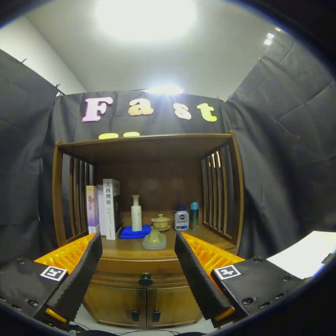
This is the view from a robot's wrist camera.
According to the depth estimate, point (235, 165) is 43cm from the camera.
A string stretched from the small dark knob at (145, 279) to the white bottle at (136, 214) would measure 33cm.
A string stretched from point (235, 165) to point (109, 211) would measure 46cm.
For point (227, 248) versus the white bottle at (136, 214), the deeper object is the white bottle at (136, 214).
